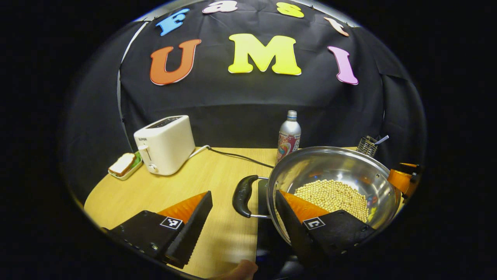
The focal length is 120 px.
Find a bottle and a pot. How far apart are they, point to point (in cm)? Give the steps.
Bottle: pixel (289, 141), depth ≈ 32.7 cm
Pot: pixel (315, 163), depth ≈ 23.8 cm
Offset across the image ≈ 6.5 cm
Depth offset = 32.7 - 23.8 = 8.9 cm
Distance = √(offset across the image² + depth offset²) = √(6.5² + 8.9²) = 11.0 cm
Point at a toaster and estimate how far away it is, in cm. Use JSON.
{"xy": [164, 141], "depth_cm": 28.8}
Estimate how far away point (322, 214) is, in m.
0.077
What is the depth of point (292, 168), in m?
0.223
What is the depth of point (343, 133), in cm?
53.3
